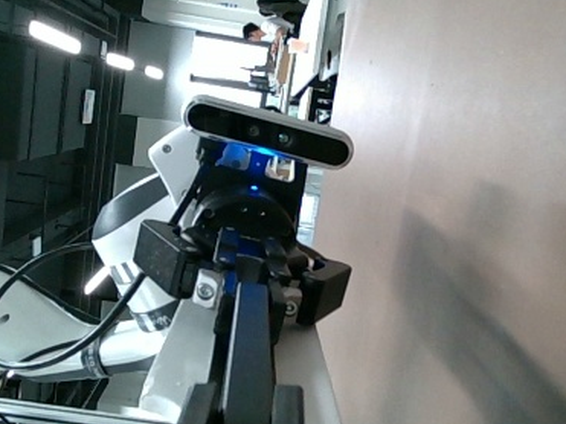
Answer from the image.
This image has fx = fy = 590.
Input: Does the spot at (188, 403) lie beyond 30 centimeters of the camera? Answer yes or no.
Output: No.
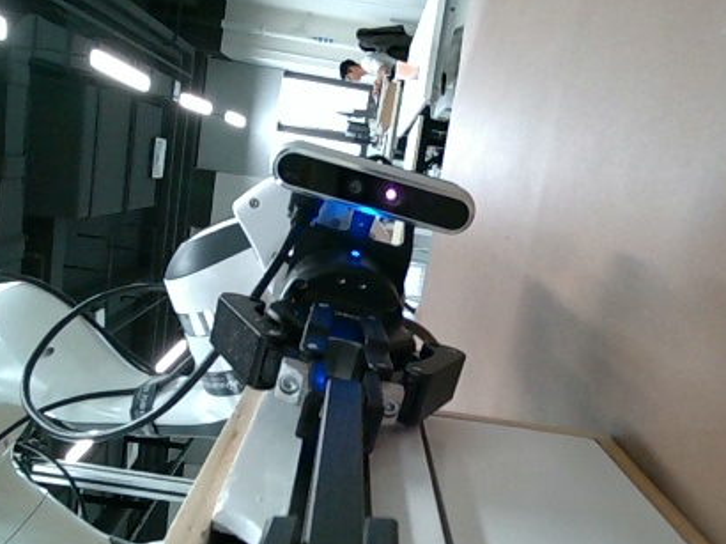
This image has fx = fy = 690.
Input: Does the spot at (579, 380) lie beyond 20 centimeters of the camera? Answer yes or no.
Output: Yes.
